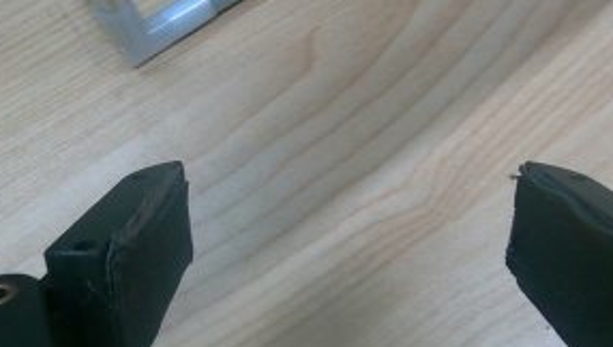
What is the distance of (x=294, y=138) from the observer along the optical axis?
0.523 feet

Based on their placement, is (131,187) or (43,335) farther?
(131,187)

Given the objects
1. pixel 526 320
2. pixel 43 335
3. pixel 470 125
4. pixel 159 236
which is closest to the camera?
pixel 43 335

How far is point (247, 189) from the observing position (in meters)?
0.153

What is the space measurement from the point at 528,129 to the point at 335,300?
3.48 inches

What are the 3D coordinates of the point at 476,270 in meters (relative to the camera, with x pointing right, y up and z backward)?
(0.053, -0.030, -0.142)

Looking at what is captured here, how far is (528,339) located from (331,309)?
0.196ft

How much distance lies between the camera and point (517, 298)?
13.8cm

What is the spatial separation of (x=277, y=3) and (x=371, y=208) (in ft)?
0.285

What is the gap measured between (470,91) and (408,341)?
0.292 ft

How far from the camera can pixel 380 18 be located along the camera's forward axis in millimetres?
176

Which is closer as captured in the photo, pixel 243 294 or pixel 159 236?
pixel 159 236

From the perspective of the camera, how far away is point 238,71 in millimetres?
169

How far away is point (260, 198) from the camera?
152 millimetres

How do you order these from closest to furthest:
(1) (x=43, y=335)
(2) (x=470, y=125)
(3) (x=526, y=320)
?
(1) (x=43, y=335) < (3) (x=526, y=320) < (2) (x=470, y=125)

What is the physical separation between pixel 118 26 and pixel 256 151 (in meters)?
0.058

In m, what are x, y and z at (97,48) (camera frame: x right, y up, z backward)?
(-0.076, 0.045, -0.174)

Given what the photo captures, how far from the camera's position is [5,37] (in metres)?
0.177

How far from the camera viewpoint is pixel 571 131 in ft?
0.519

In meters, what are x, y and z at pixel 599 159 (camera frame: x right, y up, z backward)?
(0.099, 0.005, -0.154)

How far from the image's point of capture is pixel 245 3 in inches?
7.08

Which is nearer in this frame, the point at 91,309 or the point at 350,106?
the point at 91,309

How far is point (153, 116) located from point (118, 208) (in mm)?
88
